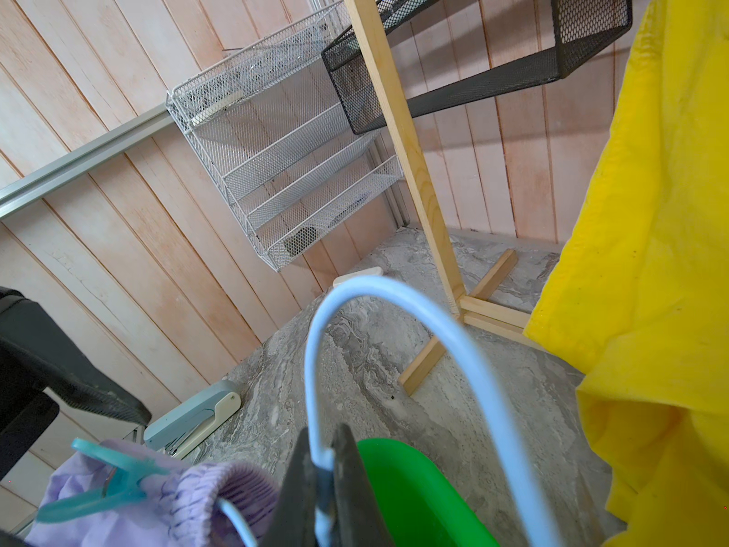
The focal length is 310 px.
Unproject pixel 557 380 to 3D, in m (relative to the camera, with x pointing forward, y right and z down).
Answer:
(0.358, 0.203, 0.107)

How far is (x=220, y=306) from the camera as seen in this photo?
0.61 metres

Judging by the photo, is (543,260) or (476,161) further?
(476,161)

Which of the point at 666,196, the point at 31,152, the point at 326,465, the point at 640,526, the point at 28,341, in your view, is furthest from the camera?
the point at 31,152

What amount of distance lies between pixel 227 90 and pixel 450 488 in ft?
1.70

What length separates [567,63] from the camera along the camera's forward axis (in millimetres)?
274

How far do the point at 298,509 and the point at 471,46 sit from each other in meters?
0.57

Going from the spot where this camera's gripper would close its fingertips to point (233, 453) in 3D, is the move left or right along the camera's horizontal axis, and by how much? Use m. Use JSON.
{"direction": "left", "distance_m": 0.187}

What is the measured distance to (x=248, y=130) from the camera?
0.47 m

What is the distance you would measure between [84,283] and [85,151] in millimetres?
208

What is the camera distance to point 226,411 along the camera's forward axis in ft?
1.59

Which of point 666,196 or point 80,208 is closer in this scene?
point 666,196

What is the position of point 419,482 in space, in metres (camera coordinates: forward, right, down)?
(0.239, 0.039, 0.147)

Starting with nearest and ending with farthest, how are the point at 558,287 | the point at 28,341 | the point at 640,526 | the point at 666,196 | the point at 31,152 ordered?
1. the point at 28,341
2. the point at 640,526
3. the point at 666,196
4. the point at 558,287
5. the point at 31,152

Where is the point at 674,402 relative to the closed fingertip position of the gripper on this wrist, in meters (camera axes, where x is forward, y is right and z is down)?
(0.104, 0.186, 0.019)

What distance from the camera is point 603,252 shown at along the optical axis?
31.7 centimetres

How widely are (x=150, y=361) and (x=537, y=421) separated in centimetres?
63.9

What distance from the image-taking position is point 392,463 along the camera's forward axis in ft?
0.84

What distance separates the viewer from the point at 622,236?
1.014 feet

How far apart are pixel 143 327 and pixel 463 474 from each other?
1.883 ft

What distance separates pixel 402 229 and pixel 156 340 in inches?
23.11

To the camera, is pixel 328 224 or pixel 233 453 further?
pixel 328 224

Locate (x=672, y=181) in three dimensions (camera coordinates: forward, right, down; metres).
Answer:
(0.244, 0.214, -0.061)

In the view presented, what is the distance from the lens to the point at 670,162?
24.2cm

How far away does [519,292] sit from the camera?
0.47 metres

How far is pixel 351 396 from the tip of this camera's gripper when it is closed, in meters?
0.36

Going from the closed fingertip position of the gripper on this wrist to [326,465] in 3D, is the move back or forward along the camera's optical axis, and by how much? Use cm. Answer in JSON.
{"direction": "back", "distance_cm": 2.1}
